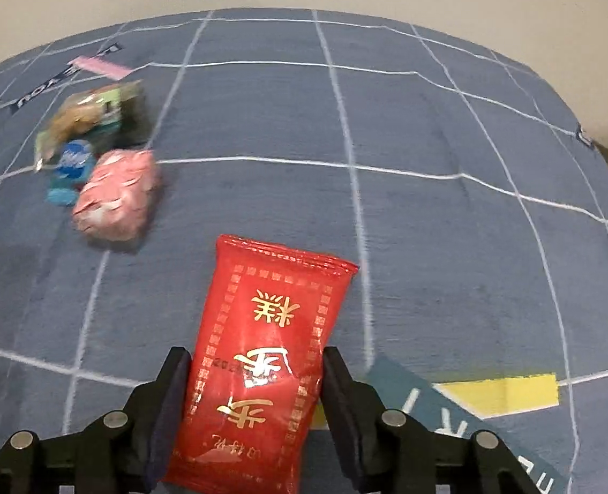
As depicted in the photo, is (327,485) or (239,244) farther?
(239,244)

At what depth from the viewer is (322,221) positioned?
0.16 meters

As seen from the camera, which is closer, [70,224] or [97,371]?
[97,371]

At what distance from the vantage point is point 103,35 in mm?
302

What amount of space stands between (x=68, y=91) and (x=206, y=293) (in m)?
0.26

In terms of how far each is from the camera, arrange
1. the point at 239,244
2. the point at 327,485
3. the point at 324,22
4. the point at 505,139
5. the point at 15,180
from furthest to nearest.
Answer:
the point at 324,22 → the point at 505,139 → the point at 15,180 → the point at 239,244 → the point at 327,485

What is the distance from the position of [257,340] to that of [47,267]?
0.12 m

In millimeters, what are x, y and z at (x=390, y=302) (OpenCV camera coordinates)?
(39, 24, 143)

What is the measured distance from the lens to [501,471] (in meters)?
0.05

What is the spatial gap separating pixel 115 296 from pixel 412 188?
16.6 cm

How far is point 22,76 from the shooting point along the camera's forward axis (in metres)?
0.26

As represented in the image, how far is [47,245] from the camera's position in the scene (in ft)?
0.46

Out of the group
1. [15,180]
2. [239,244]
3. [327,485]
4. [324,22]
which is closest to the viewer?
[327,485]

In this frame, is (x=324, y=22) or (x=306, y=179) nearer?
(x=306, y=179)

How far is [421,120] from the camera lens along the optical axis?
222mm

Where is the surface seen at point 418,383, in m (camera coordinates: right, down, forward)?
(0.050, 0.056, 0.124)

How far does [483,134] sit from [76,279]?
0.29 m

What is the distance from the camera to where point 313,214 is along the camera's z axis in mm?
165

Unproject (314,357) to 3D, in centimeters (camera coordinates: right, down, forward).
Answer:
(0.4, 3.9, 11.3)

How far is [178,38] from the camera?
0.911 feet

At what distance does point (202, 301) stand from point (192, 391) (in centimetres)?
4.4

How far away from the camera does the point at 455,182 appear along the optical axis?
0.624ft

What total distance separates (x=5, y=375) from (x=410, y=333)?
193 mm
